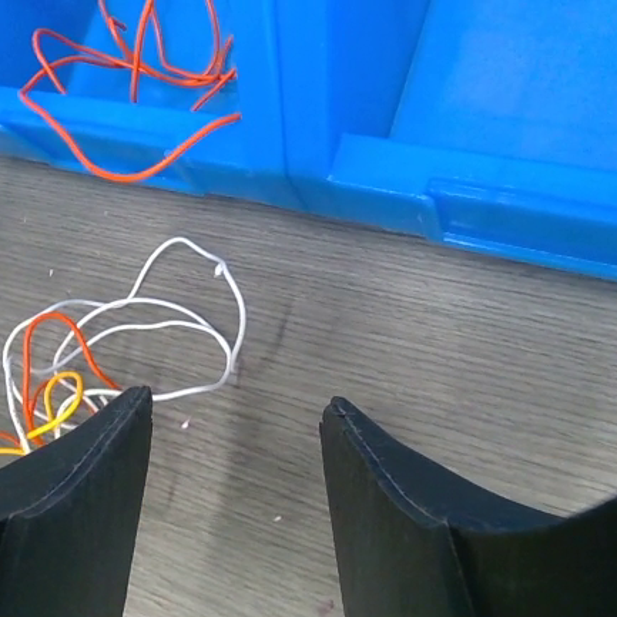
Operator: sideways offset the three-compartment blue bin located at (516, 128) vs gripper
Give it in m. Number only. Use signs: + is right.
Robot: 0.10
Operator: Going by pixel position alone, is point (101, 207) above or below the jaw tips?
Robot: above
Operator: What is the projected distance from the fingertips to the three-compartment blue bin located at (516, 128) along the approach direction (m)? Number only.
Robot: 0.10
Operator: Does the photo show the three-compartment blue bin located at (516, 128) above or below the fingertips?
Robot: above
